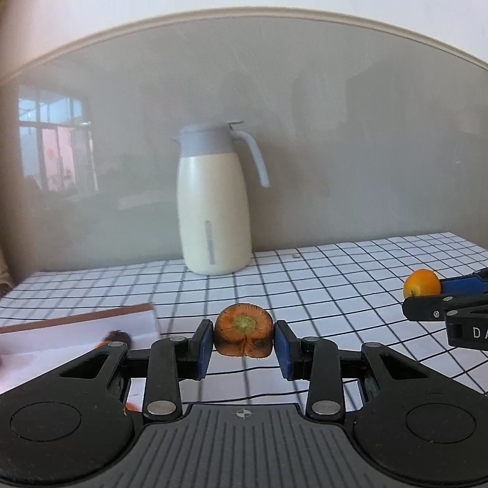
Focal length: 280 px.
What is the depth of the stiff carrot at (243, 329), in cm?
15.8
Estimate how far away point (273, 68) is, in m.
0.504
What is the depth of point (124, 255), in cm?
61.7
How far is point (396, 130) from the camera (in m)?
0.564
